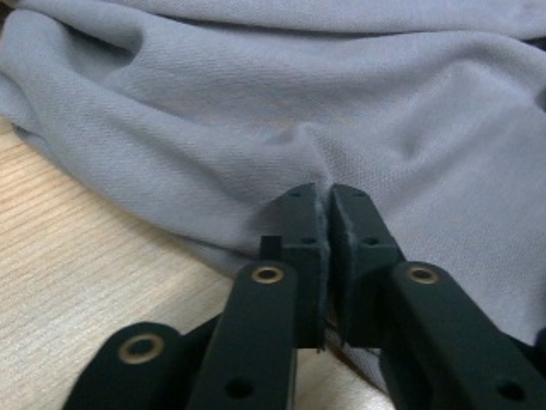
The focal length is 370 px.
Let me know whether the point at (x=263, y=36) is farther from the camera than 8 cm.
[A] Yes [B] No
[A]

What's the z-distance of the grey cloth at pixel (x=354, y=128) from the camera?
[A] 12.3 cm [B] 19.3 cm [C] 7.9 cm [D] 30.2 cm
[A]

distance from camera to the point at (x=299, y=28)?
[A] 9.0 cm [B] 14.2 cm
[B]

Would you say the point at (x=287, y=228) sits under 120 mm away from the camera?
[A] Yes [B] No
[A]

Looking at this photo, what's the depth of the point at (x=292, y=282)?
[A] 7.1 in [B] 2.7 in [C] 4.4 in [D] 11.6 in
[B]

